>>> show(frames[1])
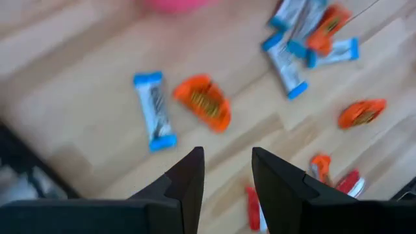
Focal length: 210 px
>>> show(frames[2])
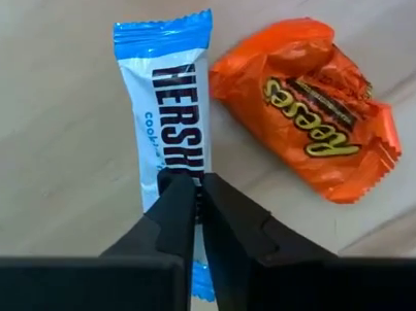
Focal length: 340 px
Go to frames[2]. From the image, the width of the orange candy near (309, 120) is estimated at 0.045 m.
